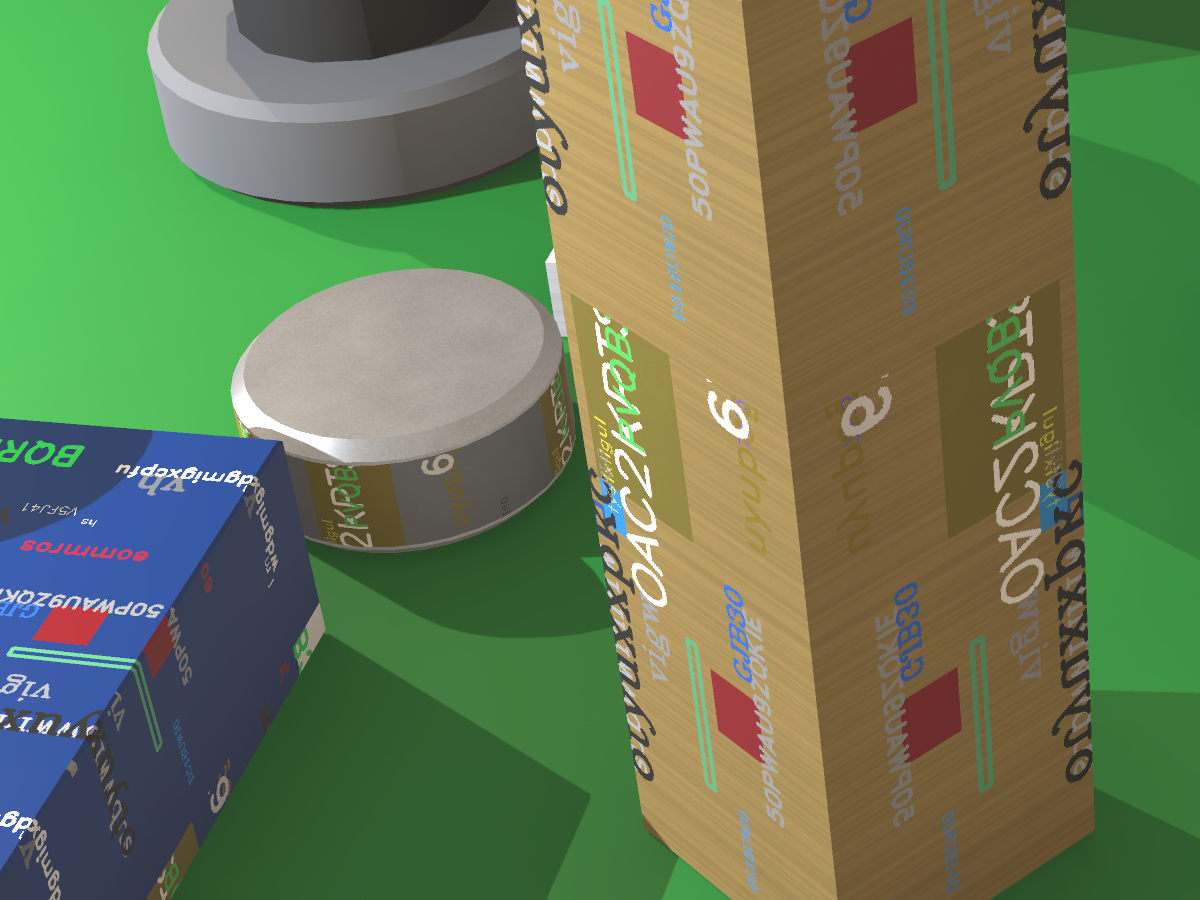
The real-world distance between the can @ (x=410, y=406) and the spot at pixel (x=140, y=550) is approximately 0.098 m.
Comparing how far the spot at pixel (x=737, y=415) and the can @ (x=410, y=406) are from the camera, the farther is the can @ (x=410, y=406).
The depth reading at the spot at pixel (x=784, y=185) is 0.489 m.
